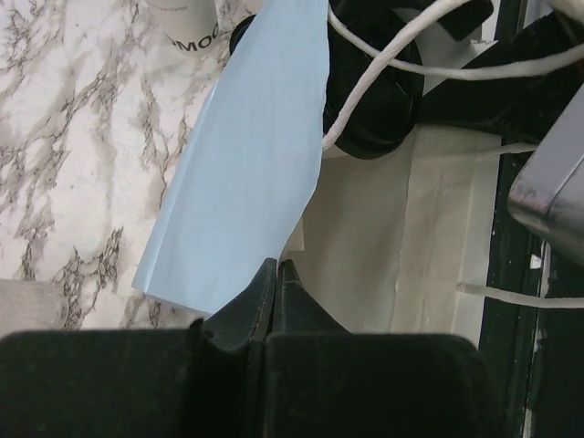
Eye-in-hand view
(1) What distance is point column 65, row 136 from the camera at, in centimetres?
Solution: 43.6
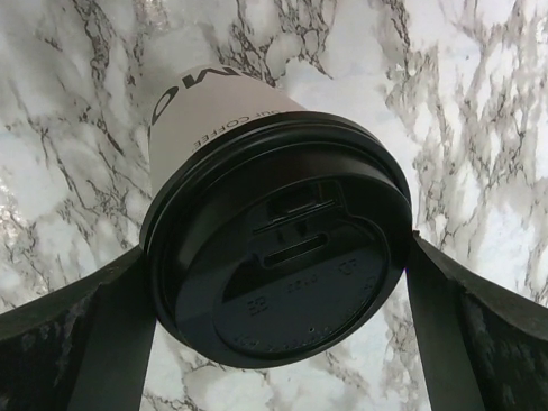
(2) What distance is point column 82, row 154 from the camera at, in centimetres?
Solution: 22.4
